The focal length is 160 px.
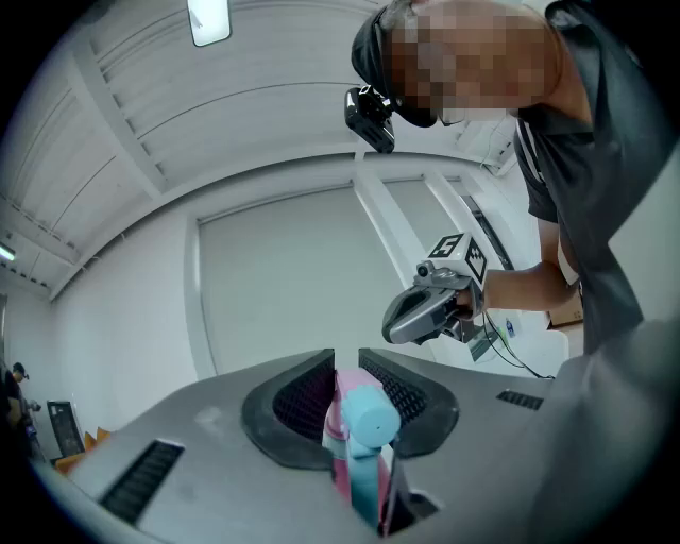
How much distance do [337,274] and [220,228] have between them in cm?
109.2

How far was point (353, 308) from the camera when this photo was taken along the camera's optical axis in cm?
110.9

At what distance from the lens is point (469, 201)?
72.50 inches

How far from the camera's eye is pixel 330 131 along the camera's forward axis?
1131 mm

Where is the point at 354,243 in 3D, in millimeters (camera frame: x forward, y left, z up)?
(1278, -96, 232)

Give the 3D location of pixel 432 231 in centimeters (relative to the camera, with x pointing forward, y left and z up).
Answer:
(146.9, -91.2, 41.9)

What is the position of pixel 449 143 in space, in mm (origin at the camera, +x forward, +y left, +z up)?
(1511, -1390, 1667)

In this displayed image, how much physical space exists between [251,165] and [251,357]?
1.461 metres

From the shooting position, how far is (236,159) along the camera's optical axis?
39.42 inches

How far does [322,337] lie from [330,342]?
6.7cm

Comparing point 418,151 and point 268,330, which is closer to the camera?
point 268,330

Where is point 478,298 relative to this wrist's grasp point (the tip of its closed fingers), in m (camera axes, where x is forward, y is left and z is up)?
(0.079, -0.188, 0.017)

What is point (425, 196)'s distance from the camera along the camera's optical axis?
1632 mm

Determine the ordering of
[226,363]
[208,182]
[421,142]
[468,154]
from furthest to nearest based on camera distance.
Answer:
1. [468,154]
2. [421,142]
3. [208,182]
4. [226,363]

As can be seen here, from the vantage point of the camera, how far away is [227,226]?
3.895 feet

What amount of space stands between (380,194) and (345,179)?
1.345ft

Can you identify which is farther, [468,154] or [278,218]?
[468,154]

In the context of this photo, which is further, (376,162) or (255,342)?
(376,162)

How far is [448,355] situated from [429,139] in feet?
7.253

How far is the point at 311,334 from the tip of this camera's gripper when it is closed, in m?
0.996

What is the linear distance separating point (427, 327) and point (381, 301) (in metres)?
0.994

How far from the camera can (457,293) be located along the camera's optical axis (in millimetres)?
186

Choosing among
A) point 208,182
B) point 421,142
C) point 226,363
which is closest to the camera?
point 226,363

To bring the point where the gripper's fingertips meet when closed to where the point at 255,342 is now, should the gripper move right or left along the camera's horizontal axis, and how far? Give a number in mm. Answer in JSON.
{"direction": "left", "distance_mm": 586}

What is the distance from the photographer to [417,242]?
3.907ft

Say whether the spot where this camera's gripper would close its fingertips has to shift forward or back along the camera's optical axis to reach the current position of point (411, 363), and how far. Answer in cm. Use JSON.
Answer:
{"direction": "back", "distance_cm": 2.6}

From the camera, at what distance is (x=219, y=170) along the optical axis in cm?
97.1
